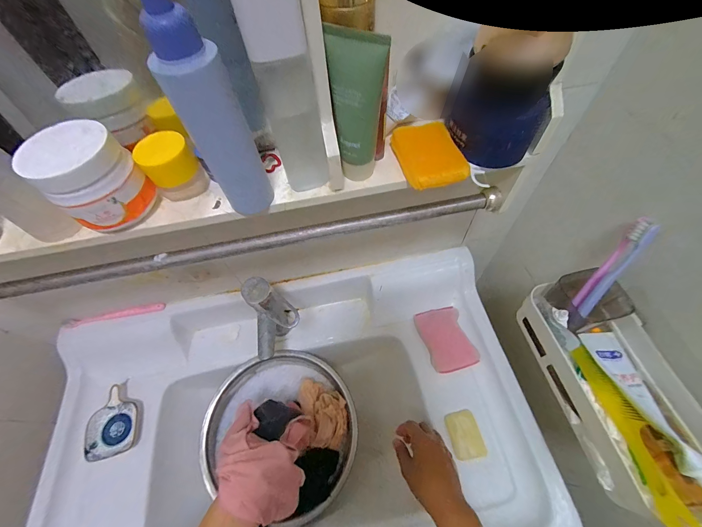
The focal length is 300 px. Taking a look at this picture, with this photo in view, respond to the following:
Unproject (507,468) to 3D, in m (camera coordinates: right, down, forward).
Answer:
(0.247, 0.324, 0.468)

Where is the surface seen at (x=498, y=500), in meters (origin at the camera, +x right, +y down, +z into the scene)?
(0.223, 0.360, 0.450)

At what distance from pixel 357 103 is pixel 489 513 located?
578mm

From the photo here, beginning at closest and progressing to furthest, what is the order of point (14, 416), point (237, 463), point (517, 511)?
point (237, 463)
point (517, 511)
point (14, 416)

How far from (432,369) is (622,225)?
36.0 centimetres

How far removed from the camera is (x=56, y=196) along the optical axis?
230 millimetres

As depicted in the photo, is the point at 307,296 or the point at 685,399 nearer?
the point at 685,399

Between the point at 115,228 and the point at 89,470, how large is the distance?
0.495 m

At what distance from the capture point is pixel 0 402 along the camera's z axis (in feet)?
1.729

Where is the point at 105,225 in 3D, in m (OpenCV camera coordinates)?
(-0.218, -0.034, 0.263)

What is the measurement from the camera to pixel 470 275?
591 mm

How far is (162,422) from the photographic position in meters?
0.553

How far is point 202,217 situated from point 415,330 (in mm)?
437

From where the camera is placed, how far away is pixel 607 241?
0.389 metres

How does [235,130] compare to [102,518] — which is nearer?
[235,130]

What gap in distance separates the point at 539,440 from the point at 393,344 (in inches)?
10.70

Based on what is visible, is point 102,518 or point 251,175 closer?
point 251,175

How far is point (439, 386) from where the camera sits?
545mm

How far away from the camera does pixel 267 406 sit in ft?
1.533

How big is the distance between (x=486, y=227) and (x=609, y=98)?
286mm

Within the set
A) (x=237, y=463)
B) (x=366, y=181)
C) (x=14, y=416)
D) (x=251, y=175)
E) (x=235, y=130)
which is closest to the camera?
(x=235, y=130)

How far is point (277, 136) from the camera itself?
9.96 inches

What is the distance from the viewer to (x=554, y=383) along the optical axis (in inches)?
15.20
